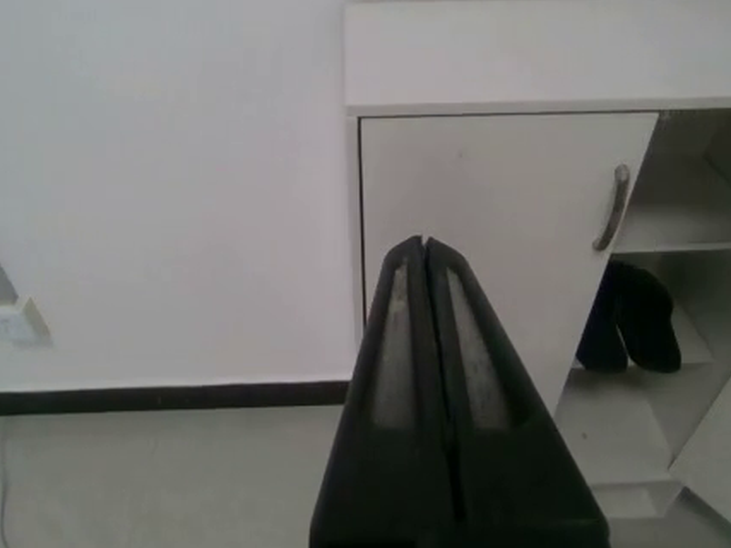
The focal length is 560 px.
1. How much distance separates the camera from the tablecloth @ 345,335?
I can't tell, because I don't see any tablecloth.
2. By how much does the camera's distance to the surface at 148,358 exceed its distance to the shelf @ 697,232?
It's 426 millimetres deeper.
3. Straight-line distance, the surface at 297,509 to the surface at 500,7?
Approximately 880 millimetres.
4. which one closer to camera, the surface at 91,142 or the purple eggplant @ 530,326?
There isn't a purple eggplant in this view.
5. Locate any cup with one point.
This photo doesn't show any cup.
